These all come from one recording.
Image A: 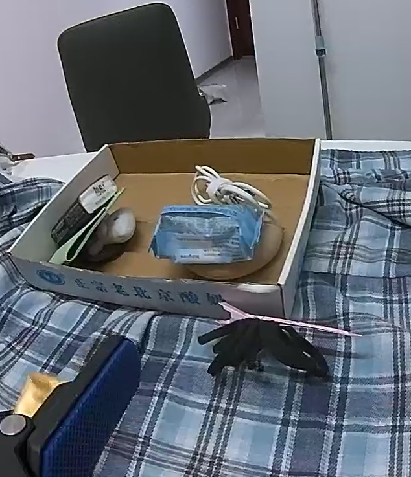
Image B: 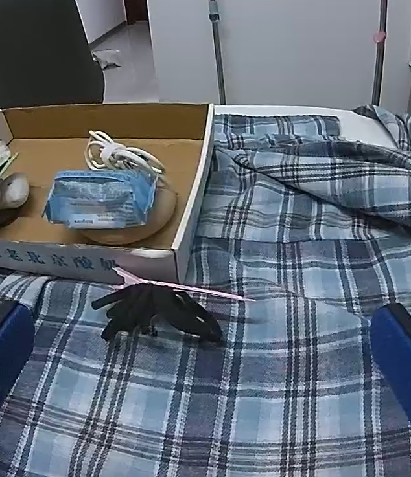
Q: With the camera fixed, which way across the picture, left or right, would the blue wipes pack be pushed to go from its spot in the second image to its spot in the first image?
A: right
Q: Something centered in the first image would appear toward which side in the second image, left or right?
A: left
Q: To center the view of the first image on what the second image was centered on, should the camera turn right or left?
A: right
